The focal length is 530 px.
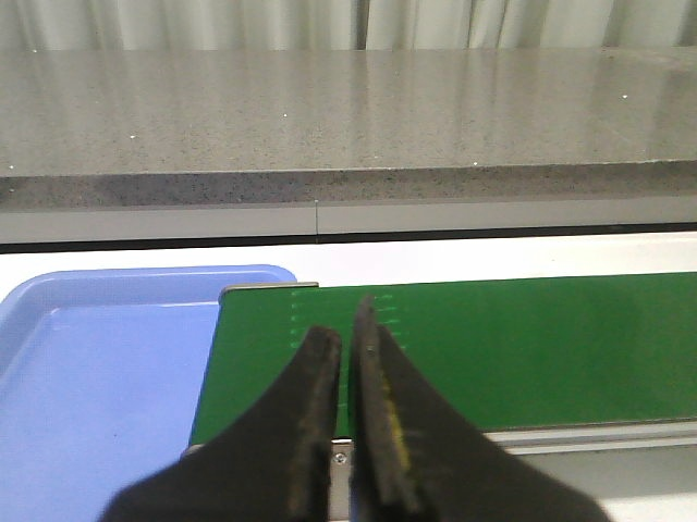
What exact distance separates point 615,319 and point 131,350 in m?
0.39

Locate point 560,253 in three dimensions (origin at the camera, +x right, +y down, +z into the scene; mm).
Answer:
(238, 19, 604)

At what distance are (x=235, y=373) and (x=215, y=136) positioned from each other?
0.39 meters

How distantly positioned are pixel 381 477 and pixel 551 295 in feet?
1.27

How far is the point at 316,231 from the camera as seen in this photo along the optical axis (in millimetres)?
622

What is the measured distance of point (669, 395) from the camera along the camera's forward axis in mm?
335

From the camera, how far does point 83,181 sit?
0.56 m

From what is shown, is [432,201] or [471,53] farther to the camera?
[471,53]

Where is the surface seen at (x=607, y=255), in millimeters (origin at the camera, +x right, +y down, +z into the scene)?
(288, 20, 600)

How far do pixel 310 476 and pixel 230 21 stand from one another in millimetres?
1141

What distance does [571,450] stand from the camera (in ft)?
1.07

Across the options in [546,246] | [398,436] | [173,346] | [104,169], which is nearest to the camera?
[398,436]

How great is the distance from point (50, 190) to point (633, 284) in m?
0.57

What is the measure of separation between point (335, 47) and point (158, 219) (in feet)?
2.08

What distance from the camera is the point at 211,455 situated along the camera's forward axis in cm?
6.5

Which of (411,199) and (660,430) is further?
(411,199)

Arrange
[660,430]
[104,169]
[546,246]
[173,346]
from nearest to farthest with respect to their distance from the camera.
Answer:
[660,430] < [173,346] < [104,169] < [546,246]

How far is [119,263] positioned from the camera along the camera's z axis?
585 millimetres

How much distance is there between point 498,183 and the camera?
1.940 ft

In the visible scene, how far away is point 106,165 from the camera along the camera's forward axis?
58.4 cm

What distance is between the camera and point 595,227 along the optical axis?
635mm

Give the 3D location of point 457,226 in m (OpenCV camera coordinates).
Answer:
(0.127, -0.012, 0.624)

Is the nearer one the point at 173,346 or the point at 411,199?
the point at 173,346
